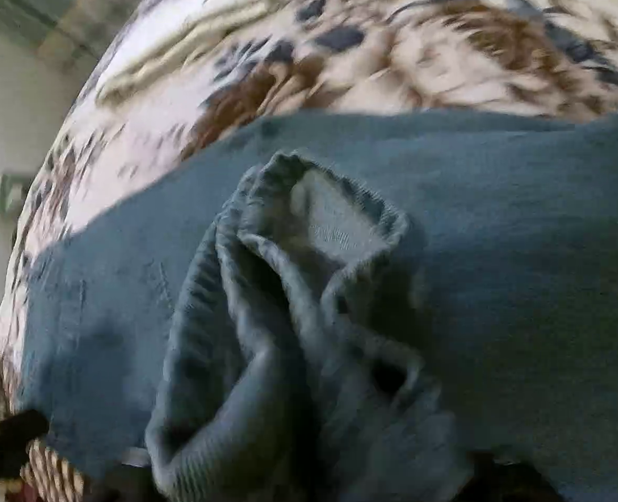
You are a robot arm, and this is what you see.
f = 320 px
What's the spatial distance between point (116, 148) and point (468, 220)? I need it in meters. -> About 0.320 metres.
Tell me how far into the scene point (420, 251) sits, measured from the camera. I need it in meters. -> Its depth is about 0.093 metres.
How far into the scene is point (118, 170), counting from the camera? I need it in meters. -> About 0.255 metres from the camera.
